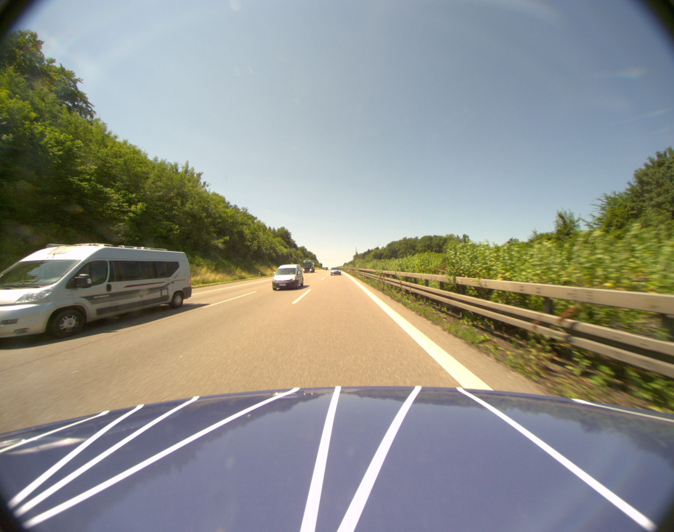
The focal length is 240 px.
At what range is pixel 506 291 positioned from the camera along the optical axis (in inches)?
183

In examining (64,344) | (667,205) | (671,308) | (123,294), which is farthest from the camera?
(667,205)

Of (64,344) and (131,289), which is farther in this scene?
(131,289)

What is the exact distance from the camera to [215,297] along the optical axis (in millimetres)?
14491

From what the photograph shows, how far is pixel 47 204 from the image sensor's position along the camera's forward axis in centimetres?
1900

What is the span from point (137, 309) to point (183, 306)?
2413mm

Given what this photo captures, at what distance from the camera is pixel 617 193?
23897mm

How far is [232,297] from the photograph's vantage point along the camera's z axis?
1420cm

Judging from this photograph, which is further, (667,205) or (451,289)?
(667,205)

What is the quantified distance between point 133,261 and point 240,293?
341 inches

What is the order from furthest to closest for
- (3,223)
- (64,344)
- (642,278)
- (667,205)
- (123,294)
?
1. (667,205)
2. (3,223)
3. (123,294)
4. (64,344)
5. (642,278)

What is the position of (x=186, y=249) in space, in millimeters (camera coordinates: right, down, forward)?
(-21721, -2760, 33819)

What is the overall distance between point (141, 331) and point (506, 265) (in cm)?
950

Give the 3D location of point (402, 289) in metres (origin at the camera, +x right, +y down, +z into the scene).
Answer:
(2.91, 0.95, 10.71)

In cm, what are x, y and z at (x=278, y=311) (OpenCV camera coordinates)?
(-232, 165, 915)

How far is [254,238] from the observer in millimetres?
60461

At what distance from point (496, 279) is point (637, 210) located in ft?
92.6

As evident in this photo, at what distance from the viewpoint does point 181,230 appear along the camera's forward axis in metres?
31.9

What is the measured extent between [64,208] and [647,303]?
3014cm

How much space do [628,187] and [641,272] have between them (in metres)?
28.7

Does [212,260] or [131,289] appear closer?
[131,289]

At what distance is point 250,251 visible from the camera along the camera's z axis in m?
57.9

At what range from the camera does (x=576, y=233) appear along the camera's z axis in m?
25.6
